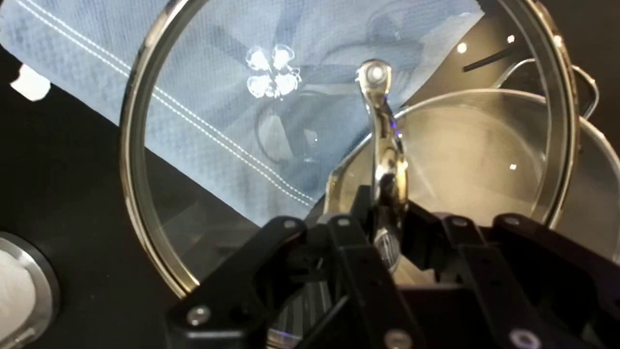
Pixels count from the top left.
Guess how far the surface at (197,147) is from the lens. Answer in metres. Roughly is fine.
~0.41 m

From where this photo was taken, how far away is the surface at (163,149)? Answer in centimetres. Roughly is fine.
~41 cm

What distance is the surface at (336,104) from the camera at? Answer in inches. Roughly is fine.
~15 in

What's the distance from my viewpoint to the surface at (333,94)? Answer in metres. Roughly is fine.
~0.38 m

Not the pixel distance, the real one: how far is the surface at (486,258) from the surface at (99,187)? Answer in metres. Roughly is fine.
~0.46 m

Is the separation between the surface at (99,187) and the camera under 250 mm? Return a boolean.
False

